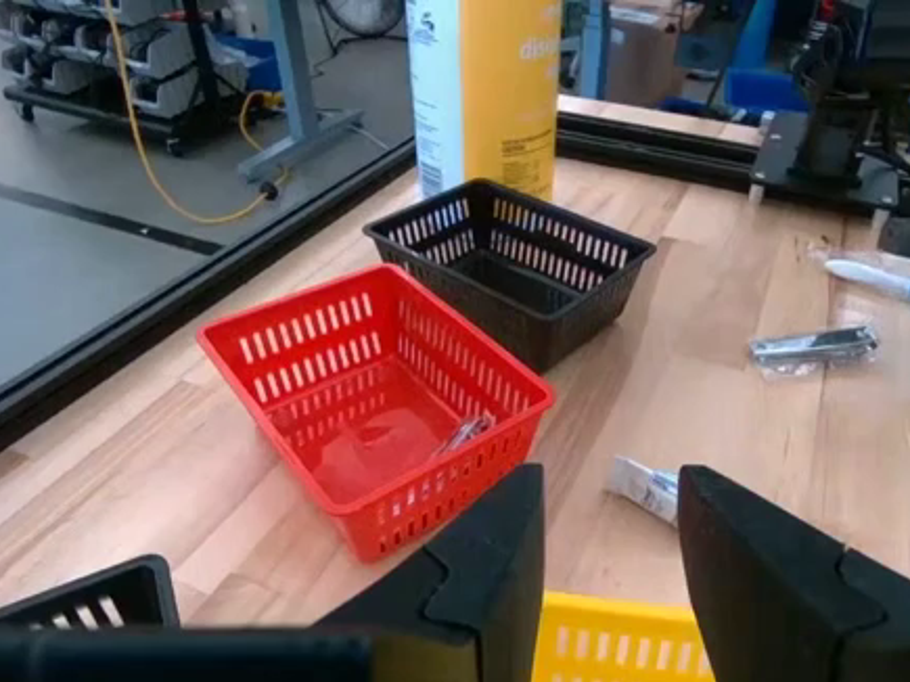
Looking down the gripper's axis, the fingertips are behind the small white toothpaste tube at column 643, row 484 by 185 millimeters.
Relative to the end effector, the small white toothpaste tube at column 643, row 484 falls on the right.
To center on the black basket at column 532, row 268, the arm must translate left.
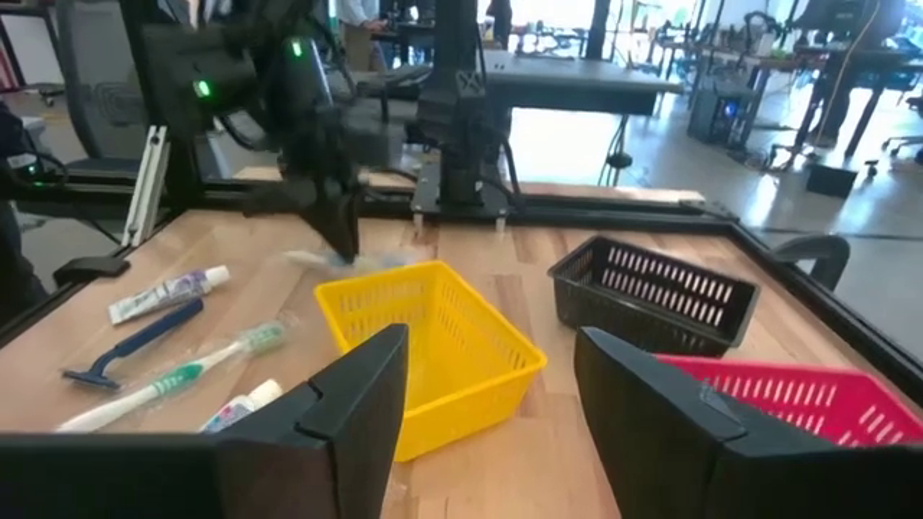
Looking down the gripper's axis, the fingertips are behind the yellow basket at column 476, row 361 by 219 millimeters.
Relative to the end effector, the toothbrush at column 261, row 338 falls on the left.
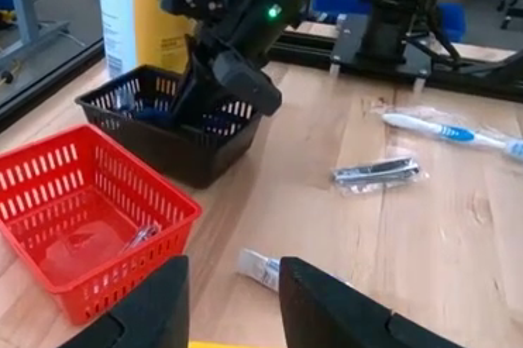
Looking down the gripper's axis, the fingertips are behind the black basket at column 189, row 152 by 290 millimeters.
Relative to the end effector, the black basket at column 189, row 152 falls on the left.
